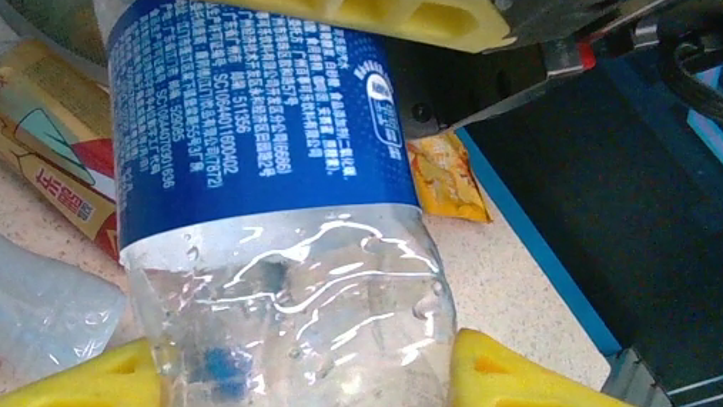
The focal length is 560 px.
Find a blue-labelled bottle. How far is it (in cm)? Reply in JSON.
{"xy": [291, 297], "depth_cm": 7.7}
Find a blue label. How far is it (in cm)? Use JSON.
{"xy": [247, 112], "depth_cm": 8.2}
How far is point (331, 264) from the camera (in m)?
0.079
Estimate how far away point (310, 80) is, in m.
0.084
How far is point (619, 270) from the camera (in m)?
0.649
